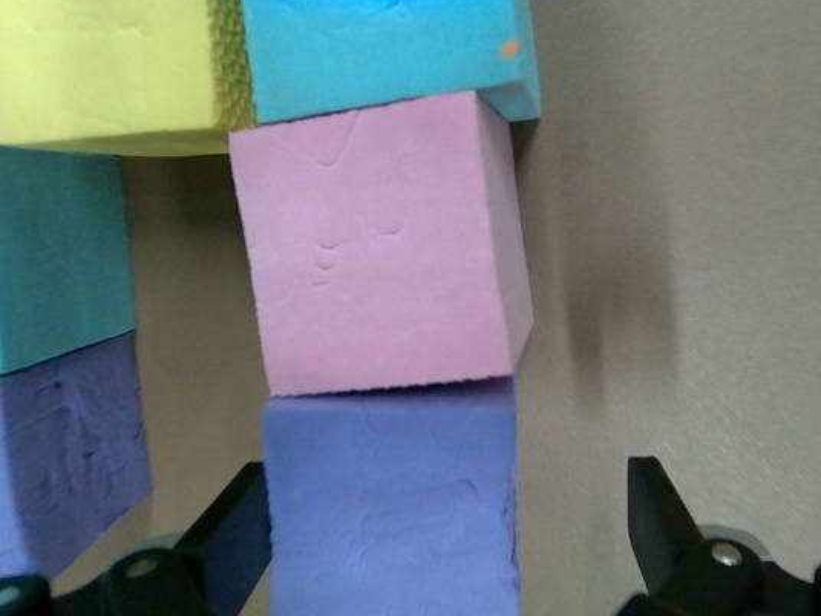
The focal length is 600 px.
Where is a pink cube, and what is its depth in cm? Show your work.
Position in the image: (383, 218)
Opposite edges: (365, 110), (404, 386)
Apparent span = sqrt((404 - 365)^2 + (386 - 110)^2) = 279 px
Actual span: about 6.2 cm
Distance from the camera = focal length * actual span / apparent span = 600 * 6.2 / 279 = 13.3 cm
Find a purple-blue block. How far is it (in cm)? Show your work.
Position in the image: (392, 481)
Opposite edges: (269, 503), (513, 497)
Apparent span = sqrt((513 - 269)^2 + (503 - 497)^2) = 244 px
Actual span: about 5.6 cm
Distance from the camera = focal length * actual span / apparent span = 600 * 5.6 / 244 = 13.8 cm
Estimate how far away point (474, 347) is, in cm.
13.0
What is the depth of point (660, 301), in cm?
18.4
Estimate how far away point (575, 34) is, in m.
0.180
